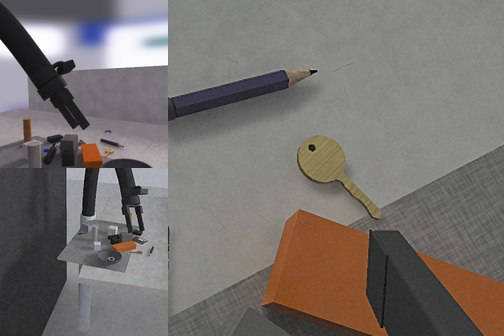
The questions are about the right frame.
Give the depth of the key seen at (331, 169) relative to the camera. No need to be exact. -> 25 centimeters
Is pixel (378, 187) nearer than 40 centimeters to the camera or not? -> yes
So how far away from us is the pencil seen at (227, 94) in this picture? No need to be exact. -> 24 centimeters
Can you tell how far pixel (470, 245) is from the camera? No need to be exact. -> 27 centimeters
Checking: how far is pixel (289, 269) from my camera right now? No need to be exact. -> 21 centimeters
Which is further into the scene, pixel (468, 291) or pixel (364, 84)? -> pixel (364, 84)
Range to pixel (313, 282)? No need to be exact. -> 21 centimeters
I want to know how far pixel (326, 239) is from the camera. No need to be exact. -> 22 centimeters
